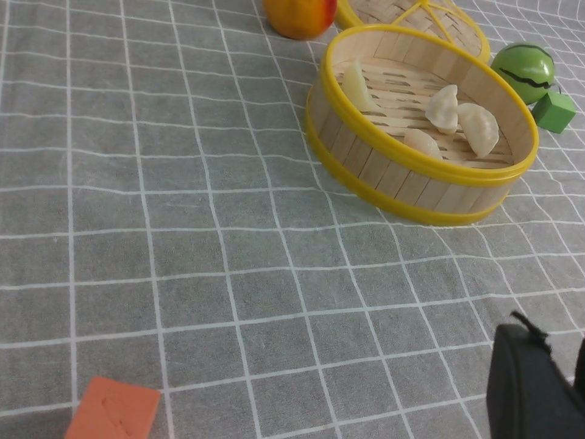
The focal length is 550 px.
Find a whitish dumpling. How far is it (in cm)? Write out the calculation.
Location: (476, 119)
Endpoints: (468, 103), (491, 151)
Size in the image = √((491 - 468)² + (151 - 103)²) = 53 px
Physical size ≈ 5.3 cm
Depth = focal length × physical size / size in the image = 550 × 5.3 / 53 = 55.0 cm
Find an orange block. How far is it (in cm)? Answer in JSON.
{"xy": [116, 410], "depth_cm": 27.2}
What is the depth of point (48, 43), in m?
0.482
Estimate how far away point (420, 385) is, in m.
0.389
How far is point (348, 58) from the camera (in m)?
0.554
